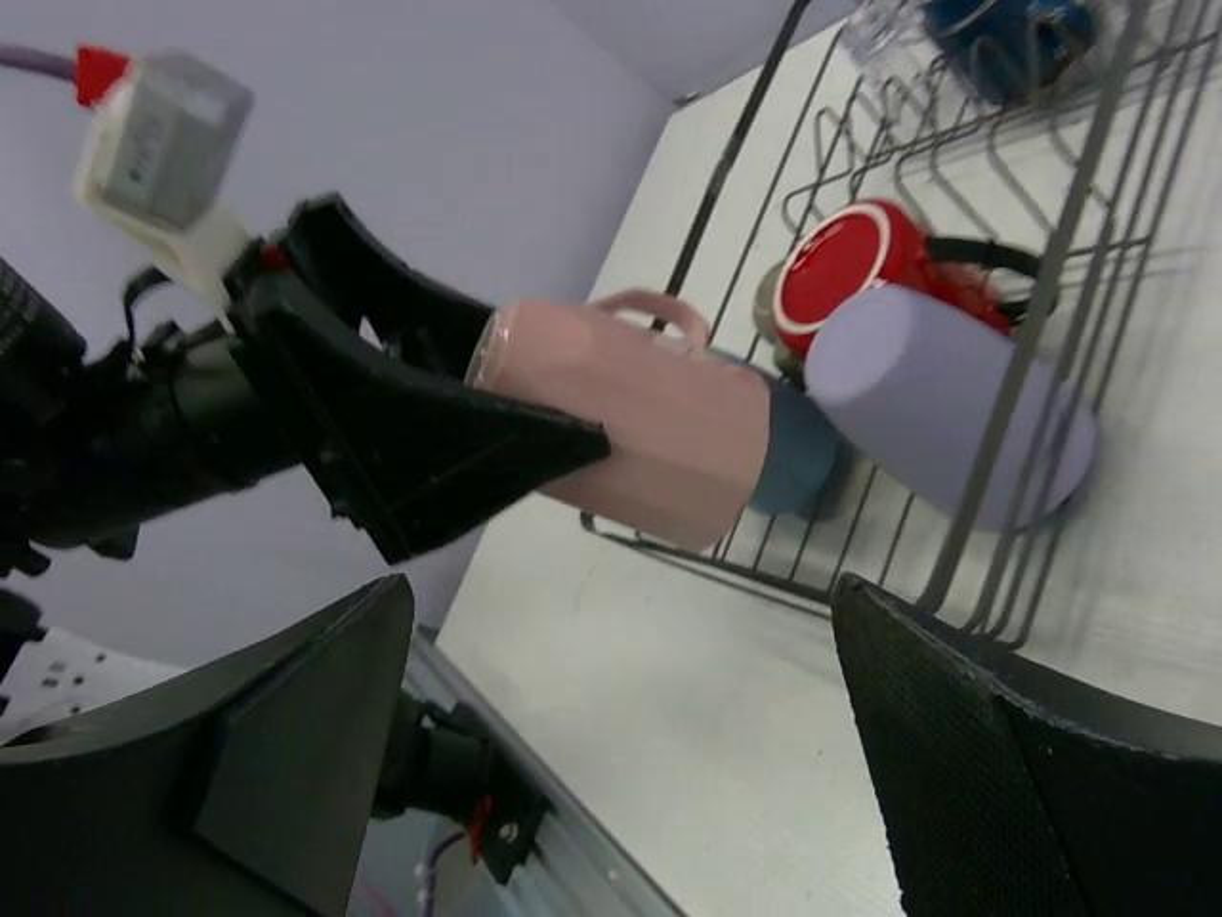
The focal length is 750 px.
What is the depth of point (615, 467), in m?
0.279
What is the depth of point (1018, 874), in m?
0.084
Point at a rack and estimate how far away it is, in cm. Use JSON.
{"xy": [1041, 170], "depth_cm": 41.5}
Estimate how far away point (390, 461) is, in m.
0.243
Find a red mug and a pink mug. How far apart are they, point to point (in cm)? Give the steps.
Red mug: at (867, 247), depth ≈ 33.7 cm
Pink mug: at (680, 411), depth ≈ 27.9 cm
Gap in the image plane ≈ 11.8 cm
Depth gap = 33.7 − 27.9 = 5.8 cm
Total distance = √(gap in the image plane² + depth gap²) = √(11.8² + 5.8²) = 13.1 cm
